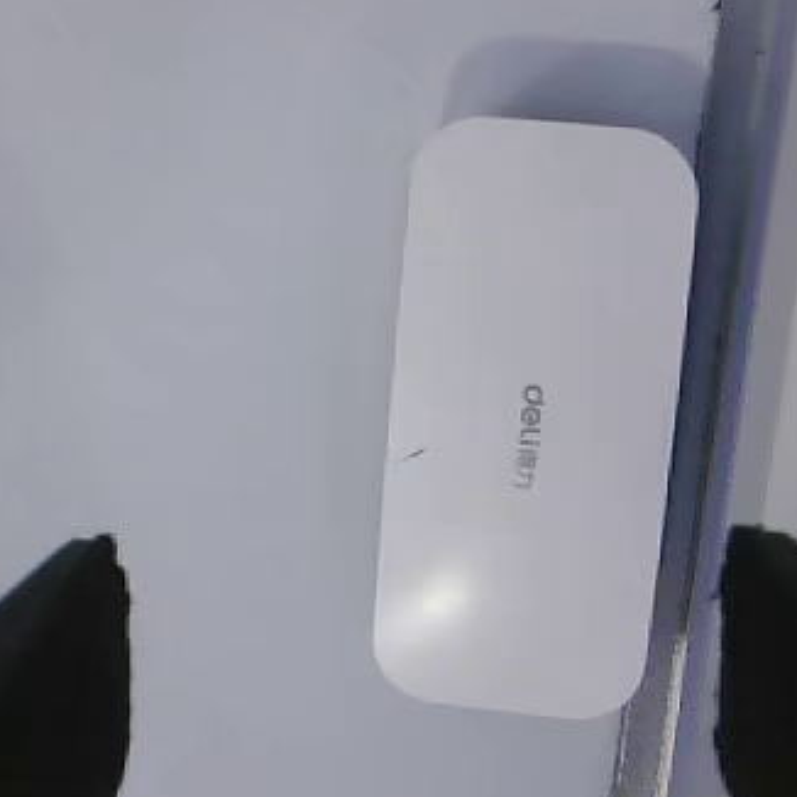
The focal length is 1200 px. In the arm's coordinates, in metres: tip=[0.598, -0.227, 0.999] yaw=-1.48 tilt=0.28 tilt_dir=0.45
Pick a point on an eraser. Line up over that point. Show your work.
Eraser: pixel (531, 443)
Going straight down, the gripper lands at: (467, 368)
Error right in the image ≈ 0.015 m
Error up in the image ≈ -0.015 m
Image right, in the arm's axes = (cos(yaw), sin(yaw)) = (cos(-1.48), sin(-1.48)) = (0.091, -0.996)
Image up, in the arm's axes = (-sin(yaw), cos(yaw)) = (0.996, 0.091)
Move = error right · image right + error up · image up = 0.015 · (0.091, -0.996) + (-0.015) · (0.996, 0.091) = (-0.014, -0.016) m
Goal = tip + move = (0.598, -0.227) + (-0.014, -0.016) = (0.584, -0.243) m
Distance to move = √((-0.014)² + (-0.016)²) = 0.021 m
Lined up before moving (within 0.02 m)? 0.021 ≥ 0.02, so no
